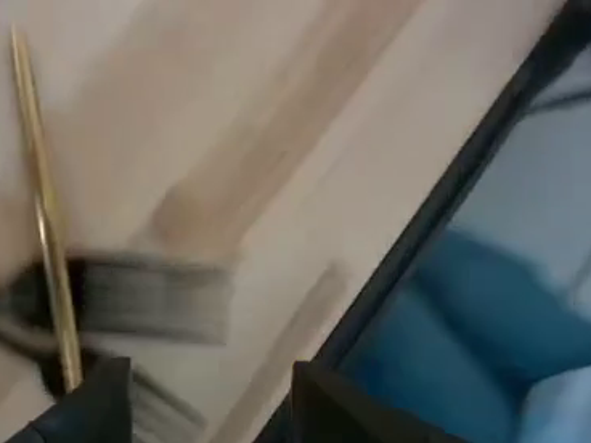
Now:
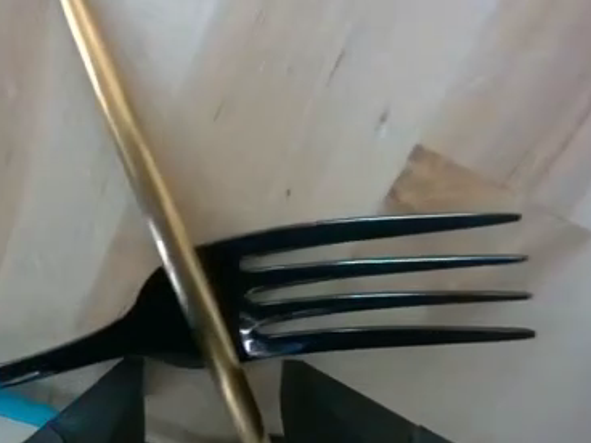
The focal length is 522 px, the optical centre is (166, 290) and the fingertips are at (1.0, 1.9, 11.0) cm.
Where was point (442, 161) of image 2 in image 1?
[183, 197]
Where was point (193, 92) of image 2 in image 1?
[64, 116]
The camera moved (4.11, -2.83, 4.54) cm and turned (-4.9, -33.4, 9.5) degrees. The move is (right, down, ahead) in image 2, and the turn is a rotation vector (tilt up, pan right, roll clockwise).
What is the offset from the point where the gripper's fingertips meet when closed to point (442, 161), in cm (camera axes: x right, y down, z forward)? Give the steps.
Same point in image 1: (183, 197)
Lens distortion: small
With the camera's turn undone = (183, 197) rotated by (4.9, 33.4, -9.5) degrees = (512, 92)
Shift in x = 512 - 442 = 70 px
Pixels from centre = 512 - 166 = 346 px
Depth = (focal length * move right - pixels from centre * move ahead) / shift = (522 * 4.11 - 346 * 4.54) / 70 = (2145.42 - 1570.84) / 70 = 574.58 / 70 = 8.2 cm
Right of the camera = (x - centre x) * depth / focal length = (442 - 166) * 8.2 / 522 = 4.3 cm
Down from the camera = (y - centre y) * depth / focal length = (161 - 290) * 8.2 / 522 = -2.0 cm
Offset = (right, down, depth) - fingertips = (4.3, -2.0, 8.2) - (1.0, 1.9, 11.0) = (3.3, -3.9, -2.8) cm
Is that point where the fingertips would close? no
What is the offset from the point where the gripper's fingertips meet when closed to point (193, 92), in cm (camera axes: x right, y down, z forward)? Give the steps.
Same point in image 1: (64, 116)
Lens distortion: small
With the camera's turn undone = (64, 116) rotated by (4.9, 33.4, -9.5) degrees = (346, 49)
Shift in x = 346 - 193 = 153 px
Pixels from centre = 346 - 166 = 180 px
Depth = (focal length * move right - pixels from centre * move ahead) / shift = (522 * 4.11 - 180 * 4.54) / 153 = (2145.42 - 817.2) / 153 = 1328.22 / 153 = 8.7 cm
Right of the camera = (x - centre x) * depth / focal length = (193 - 166) * 8.7 / 522 = 0.4 cm
Down from the camera = (y - centre y) * depth / focal length = (92 - 290) * 8.7 / 522 = -3.3 cm
Offset = (right, down, depth) - fingertips = (0.4, -3.3, 8.7) - (1.0, 1.9, 11.0) = (-0.6, -5.2, -2.3) cm
Is that point where the fingertips would close? no
